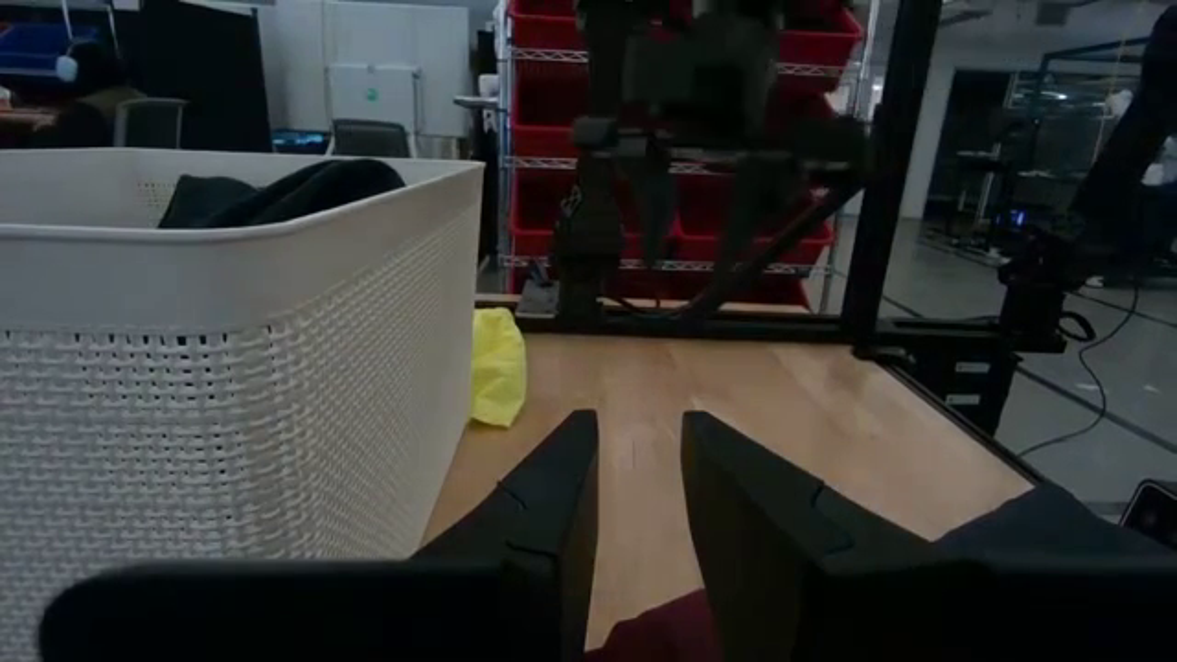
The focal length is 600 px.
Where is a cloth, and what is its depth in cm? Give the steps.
Location: (501, 352)
Opposite edges: (498, 309), (498, 425)
Size in pixels = 425 − 309 = 116 px
Actual size ≈ 11.6 cm
Distance = focal length × actual size / size in pixels = 600 × 11.6 / 116 = 60.0 cm
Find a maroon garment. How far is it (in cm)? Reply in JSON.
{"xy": [668, 635], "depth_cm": 29.9}
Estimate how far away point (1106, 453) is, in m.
2.427
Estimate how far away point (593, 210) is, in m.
0.709
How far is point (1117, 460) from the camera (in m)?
2.380
